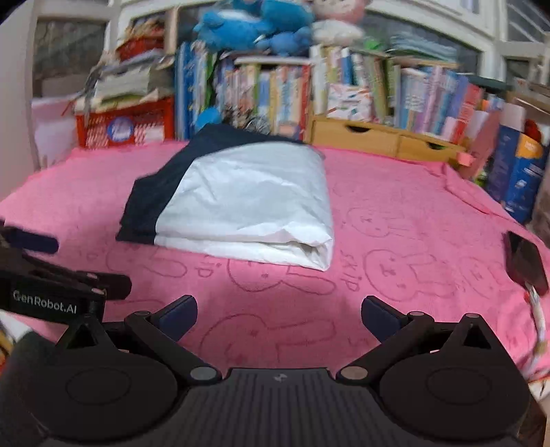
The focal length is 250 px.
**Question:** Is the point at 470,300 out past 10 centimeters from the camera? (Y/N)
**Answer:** Y

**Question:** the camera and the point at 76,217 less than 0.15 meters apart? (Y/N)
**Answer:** N

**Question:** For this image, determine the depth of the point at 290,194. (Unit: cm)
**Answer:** 27.6

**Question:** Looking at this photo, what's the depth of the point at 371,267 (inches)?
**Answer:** 10.0

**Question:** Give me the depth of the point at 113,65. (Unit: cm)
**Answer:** 47.3

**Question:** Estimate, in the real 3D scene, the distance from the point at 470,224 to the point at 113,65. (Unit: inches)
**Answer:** 36.7

